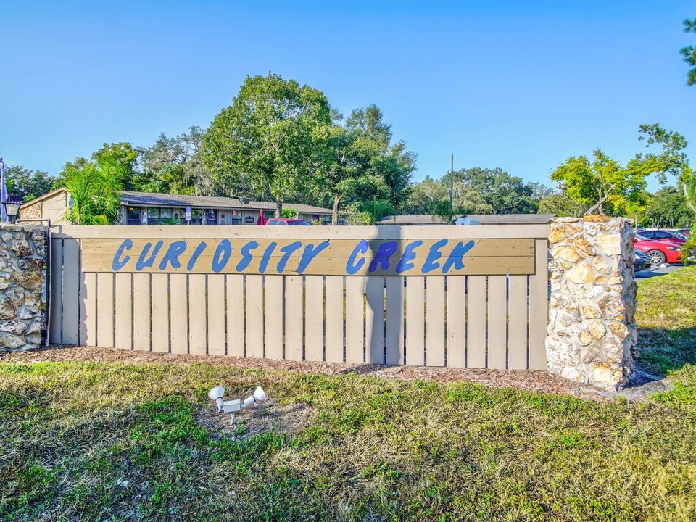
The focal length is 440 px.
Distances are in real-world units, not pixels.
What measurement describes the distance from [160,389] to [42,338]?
87.6 inches

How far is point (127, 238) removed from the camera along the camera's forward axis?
14.9 feet

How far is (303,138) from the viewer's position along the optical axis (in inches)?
1086

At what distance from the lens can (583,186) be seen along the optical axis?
2942cm

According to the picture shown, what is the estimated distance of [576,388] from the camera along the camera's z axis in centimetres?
357

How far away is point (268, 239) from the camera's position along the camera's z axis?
169 inches

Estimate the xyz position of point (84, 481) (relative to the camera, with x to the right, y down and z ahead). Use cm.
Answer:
(-137, 115, 228)

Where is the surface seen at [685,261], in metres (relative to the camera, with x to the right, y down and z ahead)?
(10.36, 0.01, 13.41)

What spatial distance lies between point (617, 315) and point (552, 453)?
1550mm

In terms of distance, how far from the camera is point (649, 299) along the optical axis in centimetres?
788

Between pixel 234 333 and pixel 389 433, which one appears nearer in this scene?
pixel 389 433

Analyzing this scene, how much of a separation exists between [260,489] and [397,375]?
1894mm

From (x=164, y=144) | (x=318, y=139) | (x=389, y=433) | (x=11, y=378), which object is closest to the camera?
(x=389, y=433)

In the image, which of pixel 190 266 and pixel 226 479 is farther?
pixel 190 266

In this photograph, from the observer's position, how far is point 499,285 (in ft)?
13.1

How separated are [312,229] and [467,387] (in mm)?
1954

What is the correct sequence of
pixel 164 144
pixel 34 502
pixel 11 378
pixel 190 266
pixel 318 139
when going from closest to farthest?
pixel 34 502
pixel 11 378
pixel 190 266
pixel 318 139
pixel 164 144

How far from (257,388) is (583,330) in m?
2.69

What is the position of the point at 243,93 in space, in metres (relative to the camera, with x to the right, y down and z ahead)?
(-6.77, -10.93, 28.42)

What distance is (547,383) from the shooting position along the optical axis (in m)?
3.68

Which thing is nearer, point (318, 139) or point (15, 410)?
point (15, 410)

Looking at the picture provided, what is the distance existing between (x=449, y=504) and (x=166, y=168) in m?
43.0

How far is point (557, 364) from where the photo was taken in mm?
3830
